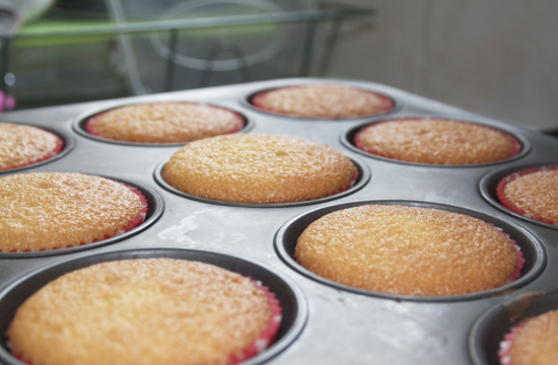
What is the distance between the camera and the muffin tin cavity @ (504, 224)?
24.6 cm

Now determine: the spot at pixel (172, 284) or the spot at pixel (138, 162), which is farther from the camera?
the spot at pixel (138, 162)

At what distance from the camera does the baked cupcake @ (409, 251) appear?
22.5 cm

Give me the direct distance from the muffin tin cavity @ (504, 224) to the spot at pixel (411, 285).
4.9 cm

